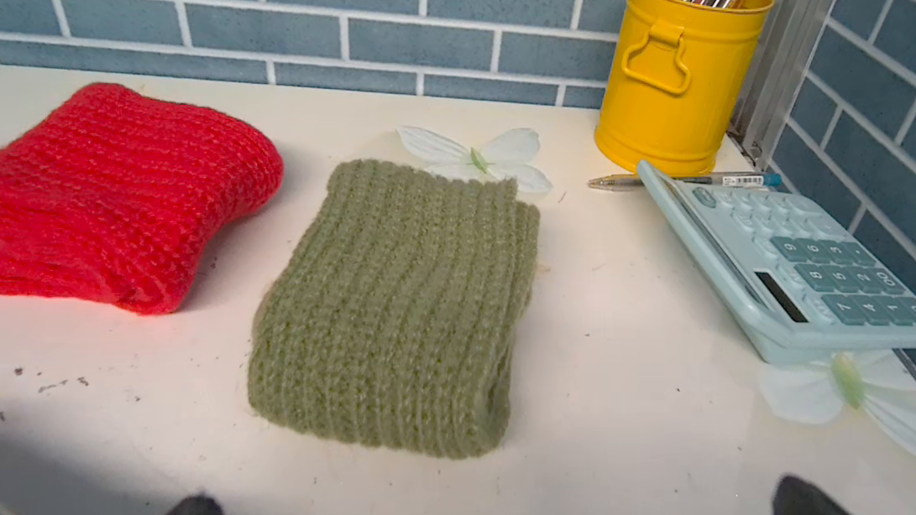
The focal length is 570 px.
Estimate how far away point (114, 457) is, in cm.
21.1
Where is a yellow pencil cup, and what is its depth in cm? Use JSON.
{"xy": [686, 49], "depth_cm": 36.1}
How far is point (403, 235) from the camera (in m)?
0.261
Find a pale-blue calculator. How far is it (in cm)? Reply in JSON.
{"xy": [814, 301], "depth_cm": 29.0}
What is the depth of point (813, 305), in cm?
28.8
